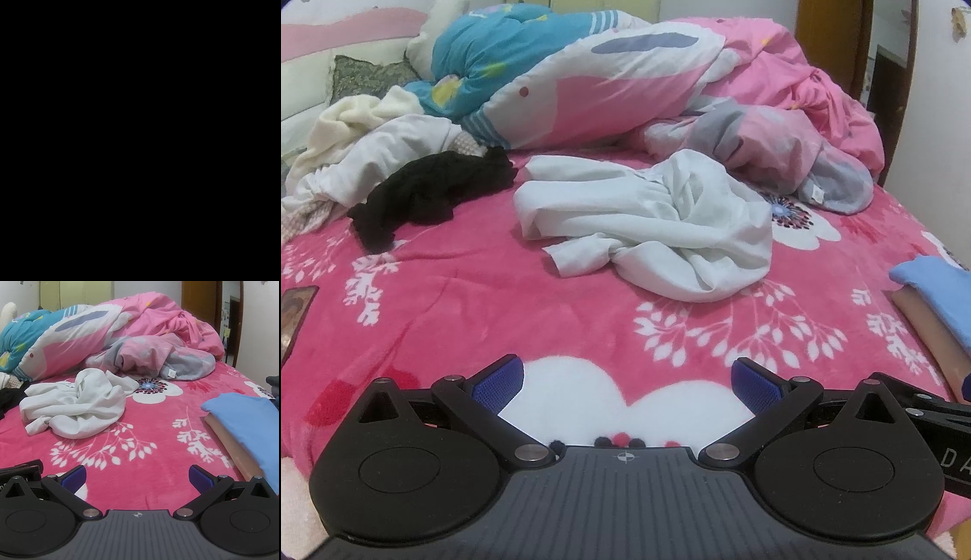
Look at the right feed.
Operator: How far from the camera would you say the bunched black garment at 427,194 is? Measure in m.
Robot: Roughly 0.378m.
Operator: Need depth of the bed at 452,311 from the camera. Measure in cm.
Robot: Roughly 25.4cm.
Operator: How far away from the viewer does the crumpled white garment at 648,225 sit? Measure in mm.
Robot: Roughly 308mm.
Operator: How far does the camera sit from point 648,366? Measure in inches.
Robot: Roughly 9.2in.
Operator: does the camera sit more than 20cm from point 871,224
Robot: Yes.
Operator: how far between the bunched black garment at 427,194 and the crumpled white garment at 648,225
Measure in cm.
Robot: Roughly 31.5cm.
